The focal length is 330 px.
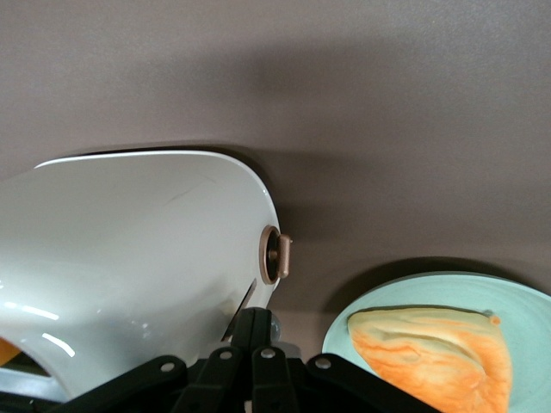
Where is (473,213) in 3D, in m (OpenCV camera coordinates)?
(0.132, 0.004, 0.224)

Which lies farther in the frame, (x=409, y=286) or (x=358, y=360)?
(x=358, y=360)

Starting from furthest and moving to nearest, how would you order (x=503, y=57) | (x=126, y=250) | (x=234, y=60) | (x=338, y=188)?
(x=338, y=188) > (x=234, y=60) > (x=503, y=57) > (x=126, y=250)

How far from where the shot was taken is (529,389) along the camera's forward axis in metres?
0.27

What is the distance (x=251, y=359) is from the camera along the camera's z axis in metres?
0.12

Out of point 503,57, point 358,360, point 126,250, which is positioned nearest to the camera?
point 126,250

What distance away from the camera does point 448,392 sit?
9.22 inches

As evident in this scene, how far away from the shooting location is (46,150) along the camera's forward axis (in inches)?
11.45

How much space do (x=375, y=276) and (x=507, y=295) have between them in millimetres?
92

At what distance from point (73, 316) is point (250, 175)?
13.6 cm

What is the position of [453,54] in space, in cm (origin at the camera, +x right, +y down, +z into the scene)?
(10.0, -8.8, 18.8)

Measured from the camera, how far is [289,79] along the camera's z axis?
21.6 cm

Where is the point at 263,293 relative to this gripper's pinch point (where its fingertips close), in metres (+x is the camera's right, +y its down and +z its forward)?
(0.000, 0.002, 0.058)

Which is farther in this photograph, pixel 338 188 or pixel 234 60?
pixel 338 188

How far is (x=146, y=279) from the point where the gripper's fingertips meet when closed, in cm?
5.4

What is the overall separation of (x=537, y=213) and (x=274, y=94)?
0.19m

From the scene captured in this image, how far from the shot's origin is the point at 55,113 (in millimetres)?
272

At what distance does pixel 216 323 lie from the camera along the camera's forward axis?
6.31 inches

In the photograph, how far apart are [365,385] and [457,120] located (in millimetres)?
174

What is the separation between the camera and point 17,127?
0.945 ft

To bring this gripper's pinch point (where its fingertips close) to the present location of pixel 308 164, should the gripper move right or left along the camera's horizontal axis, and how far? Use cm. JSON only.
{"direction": "right", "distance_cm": 3.1}

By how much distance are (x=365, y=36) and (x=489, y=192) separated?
12.8 centimetres

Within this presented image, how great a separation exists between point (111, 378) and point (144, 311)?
0.087 feet

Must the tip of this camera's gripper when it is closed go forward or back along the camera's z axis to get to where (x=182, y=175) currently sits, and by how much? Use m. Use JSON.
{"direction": "forward", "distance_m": 0.048}

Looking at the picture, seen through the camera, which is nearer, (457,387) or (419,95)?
(419,95)

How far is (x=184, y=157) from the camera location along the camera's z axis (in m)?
0.23

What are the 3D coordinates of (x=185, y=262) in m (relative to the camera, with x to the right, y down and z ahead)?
(-0.044, 0.026, 0.156)
